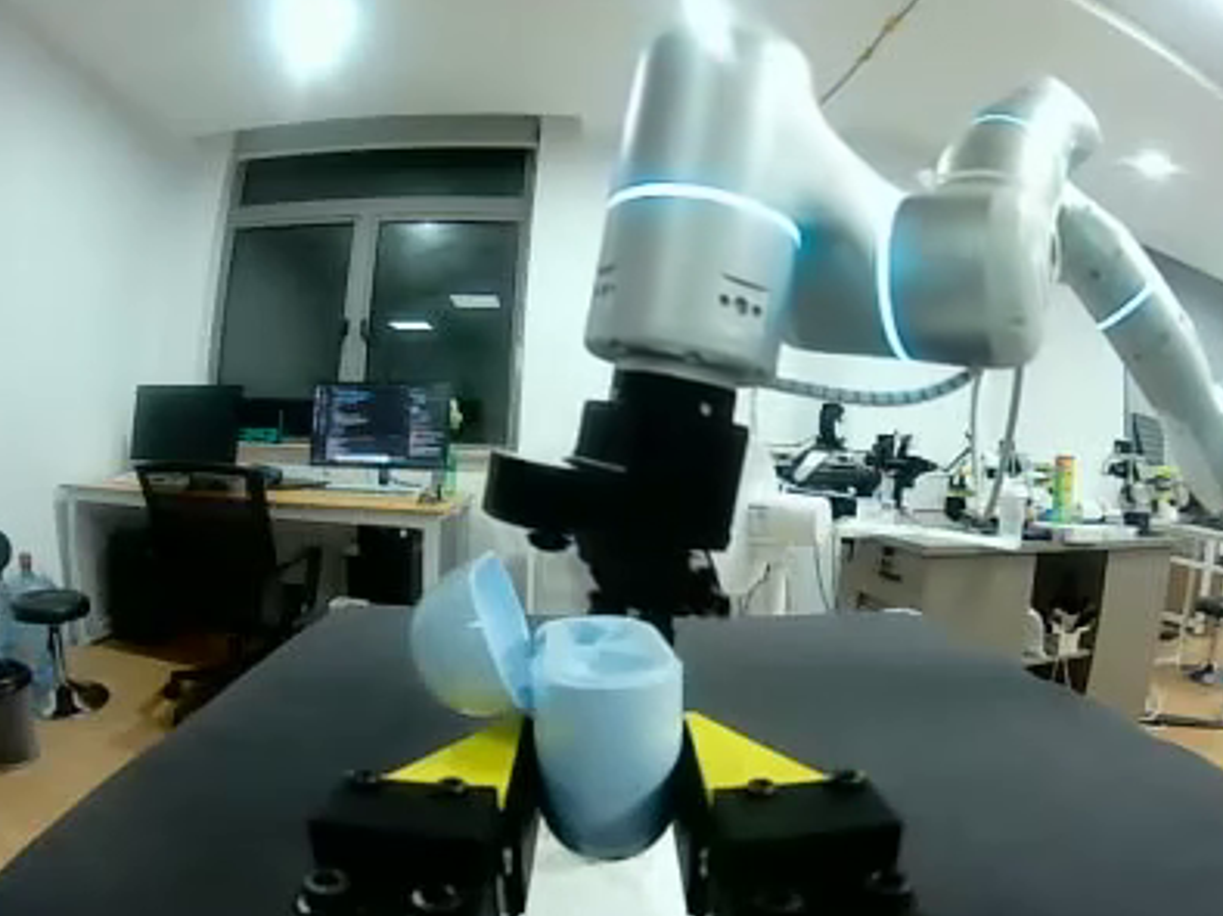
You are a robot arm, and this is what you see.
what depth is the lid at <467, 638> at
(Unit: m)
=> ~0.116 m
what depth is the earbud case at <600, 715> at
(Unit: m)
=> ~0.110 m
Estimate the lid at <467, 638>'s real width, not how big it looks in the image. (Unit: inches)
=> ~0.9 in
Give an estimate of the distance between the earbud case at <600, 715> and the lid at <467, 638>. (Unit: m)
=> ~0.028 m
